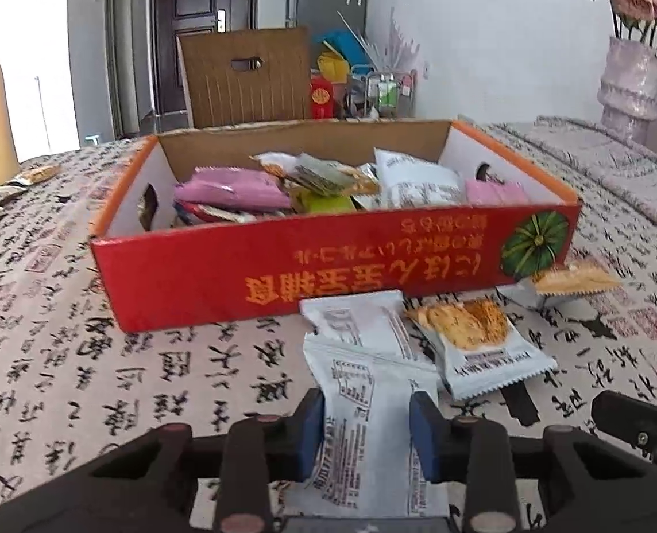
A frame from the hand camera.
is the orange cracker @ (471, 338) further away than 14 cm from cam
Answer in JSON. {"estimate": true}
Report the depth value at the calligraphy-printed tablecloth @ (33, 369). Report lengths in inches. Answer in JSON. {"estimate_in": 8.7}
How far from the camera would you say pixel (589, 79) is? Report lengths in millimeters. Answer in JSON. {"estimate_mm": 887}
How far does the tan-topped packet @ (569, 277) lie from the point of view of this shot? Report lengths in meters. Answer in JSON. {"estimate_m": 0.233}
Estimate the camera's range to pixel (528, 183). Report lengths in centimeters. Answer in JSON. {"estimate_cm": 32.9}
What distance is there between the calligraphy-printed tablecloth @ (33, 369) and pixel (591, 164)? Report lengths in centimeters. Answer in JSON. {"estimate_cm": 71.8}
